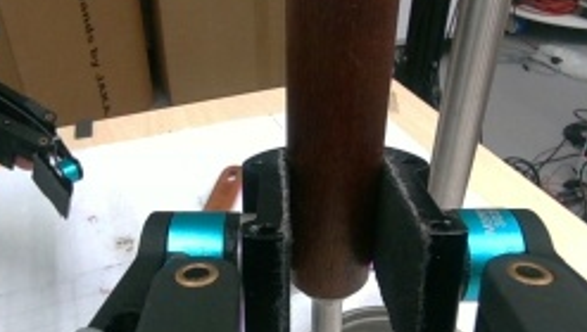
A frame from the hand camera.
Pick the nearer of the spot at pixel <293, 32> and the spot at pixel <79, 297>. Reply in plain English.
Of the spot at pixel <293, 32> and the spot at pixel <79, 297>, the shallower in depth is the spot at pixel <293, 32>.
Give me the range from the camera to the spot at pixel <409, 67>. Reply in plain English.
By my estimate, the spot at pixel <409, 67> is 154.5 centimetres from the camera.
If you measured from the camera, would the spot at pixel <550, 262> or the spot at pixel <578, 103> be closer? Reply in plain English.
Comparing how far the spot at pixel <550, 262> and the spot at pixel <578, 103> are from the camera, the nearer is the spot at pixel <550, 262>.
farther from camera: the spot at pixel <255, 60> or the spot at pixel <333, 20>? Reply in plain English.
Of the spot at pixel <255, 60> and the spot at pixel <333, 20>, the more remote from the camera is the spot at pixel <255, 60>.
